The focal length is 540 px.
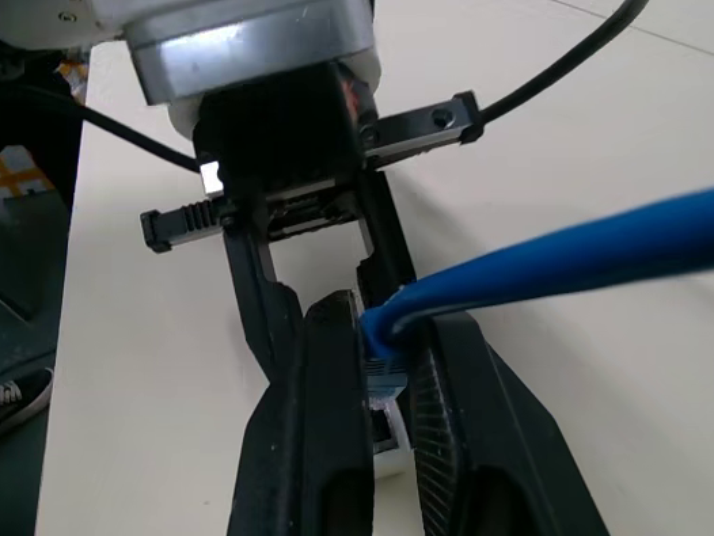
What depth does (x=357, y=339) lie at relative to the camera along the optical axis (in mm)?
75

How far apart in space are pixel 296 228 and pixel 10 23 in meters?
0.113

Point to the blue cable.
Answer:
(573,251)

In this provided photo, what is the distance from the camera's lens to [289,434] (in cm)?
6.2

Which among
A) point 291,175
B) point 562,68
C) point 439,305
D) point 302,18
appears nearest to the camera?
point 439,305

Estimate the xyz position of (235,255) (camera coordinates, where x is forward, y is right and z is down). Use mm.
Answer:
(141, -32, -3)

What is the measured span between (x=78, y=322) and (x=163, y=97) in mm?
174

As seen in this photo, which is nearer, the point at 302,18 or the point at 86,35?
the point at 302,18

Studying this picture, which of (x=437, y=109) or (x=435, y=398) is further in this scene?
(x=437, y=109)

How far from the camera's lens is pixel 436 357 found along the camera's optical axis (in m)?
0.072

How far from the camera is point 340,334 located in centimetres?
7.5

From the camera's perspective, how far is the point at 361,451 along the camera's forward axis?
61 millimetres

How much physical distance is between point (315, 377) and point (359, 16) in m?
0.064

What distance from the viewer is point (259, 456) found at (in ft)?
0.202

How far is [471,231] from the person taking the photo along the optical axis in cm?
23.9

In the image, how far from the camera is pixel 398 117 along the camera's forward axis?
0.446ft

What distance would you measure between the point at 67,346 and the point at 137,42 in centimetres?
17.8

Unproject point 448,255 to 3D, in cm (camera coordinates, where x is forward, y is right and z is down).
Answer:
(23.1, 3.9, -0.5)
